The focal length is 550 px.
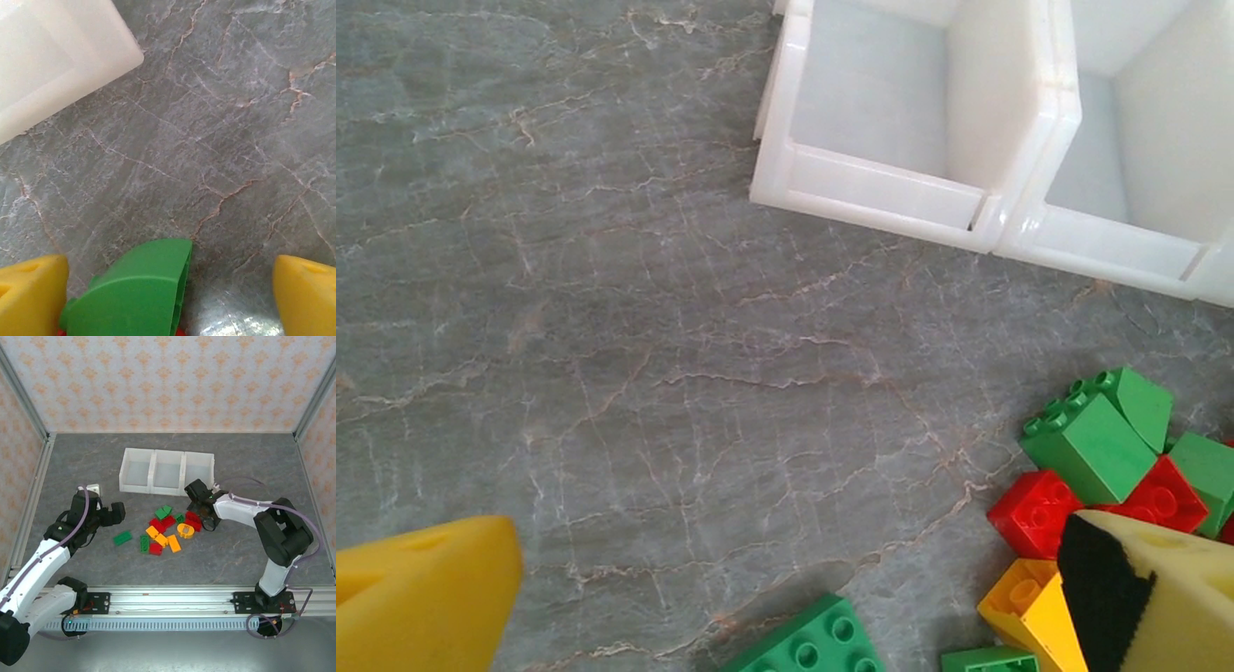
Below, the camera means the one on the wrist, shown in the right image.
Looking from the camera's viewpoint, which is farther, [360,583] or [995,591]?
[995,591]

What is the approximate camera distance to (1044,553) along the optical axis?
233mm

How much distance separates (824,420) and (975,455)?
77 millimetres

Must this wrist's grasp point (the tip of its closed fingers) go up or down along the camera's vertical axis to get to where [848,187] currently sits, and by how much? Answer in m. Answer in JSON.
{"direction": "up", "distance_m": 0.102}

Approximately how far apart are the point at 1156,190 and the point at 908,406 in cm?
20.3

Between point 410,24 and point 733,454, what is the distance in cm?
25.8

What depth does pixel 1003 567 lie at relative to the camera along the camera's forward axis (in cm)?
24.6

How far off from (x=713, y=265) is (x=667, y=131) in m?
0.077

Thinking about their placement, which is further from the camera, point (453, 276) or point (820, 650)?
point (453, 276)

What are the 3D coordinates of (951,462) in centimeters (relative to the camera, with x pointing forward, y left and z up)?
(25.7, -8.1, -5.9)

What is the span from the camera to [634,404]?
23.2cm

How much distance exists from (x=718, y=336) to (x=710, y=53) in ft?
0.537

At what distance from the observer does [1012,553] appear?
24.9 cm

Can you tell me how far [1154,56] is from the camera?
0.333 m

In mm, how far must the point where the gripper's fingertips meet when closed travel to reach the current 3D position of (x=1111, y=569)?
49

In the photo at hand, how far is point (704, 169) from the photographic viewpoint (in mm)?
276

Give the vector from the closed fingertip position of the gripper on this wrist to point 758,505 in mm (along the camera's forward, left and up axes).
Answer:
(137, 9, -36)

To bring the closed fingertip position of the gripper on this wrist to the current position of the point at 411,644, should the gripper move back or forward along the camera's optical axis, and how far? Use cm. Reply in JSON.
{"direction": "back", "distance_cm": 2.3}

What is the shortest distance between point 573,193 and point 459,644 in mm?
214

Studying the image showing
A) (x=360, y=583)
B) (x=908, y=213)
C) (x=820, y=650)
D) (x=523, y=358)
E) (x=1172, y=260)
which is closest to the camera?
(x=360, y=583)

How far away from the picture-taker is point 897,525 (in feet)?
0.792

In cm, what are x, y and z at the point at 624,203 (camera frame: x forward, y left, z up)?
(26.1, 7.3, 6.3)

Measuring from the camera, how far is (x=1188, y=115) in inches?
11.91

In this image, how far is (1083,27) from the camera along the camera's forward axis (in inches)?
13.12

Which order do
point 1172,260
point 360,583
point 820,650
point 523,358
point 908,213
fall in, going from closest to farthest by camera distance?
point 360,583 < point 820,650 < point 523,358 < point 908,213 < point 1172,260

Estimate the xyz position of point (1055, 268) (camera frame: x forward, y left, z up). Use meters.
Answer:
(0.308, -0.155, 0.038)

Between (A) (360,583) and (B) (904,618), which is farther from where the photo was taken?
(B) (904,618)
